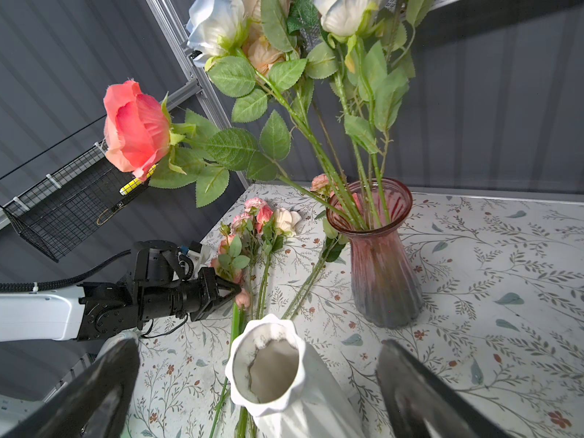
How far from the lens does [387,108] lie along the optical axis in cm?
26.8

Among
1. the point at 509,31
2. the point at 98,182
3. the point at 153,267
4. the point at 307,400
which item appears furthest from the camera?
the point at 98,182

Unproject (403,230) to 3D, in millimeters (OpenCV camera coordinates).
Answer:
(225, 22, 547)

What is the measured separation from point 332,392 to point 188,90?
2.639 feet

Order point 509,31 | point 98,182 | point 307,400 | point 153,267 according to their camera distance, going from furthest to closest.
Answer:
1. point 98,182
2. point 509,31
3. point 153,267
4. point 307,400

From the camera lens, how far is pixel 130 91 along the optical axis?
188 millimetres

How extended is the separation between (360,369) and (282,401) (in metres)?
0.263

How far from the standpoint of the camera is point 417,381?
0.270 feet

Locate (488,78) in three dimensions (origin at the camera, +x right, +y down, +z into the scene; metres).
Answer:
(0.317, -0.217, 0.448)

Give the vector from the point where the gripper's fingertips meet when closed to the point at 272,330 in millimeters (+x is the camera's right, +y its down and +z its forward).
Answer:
(-5, 46, 131)

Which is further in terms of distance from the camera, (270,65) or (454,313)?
(454,313)

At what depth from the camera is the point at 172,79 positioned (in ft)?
2.288

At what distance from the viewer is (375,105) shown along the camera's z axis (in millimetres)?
273

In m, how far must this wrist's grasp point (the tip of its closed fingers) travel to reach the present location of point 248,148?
0.205

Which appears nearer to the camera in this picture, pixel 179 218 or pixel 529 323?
pixel 529 323

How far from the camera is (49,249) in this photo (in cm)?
48.4

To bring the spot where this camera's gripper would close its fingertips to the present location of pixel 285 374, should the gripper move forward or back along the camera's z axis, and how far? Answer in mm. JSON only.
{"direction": "forward", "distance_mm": 143}

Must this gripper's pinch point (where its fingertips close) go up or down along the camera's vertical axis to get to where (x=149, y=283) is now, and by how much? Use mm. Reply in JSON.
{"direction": "down", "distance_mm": 50}

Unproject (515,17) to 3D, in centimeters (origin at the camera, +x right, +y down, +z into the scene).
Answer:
(31.0, -26.6, 38.8)

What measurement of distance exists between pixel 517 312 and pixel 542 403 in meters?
0.103

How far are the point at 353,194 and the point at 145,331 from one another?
23.56 inches

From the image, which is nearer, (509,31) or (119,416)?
(119,416)

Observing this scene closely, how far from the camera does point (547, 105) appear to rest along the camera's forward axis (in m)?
0.441

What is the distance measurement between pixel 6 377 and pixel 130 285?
48.4 cm

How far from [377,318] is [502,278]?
0.198 m

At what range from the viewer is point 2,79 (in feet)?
1.379

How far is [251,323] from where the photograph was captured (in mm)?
224
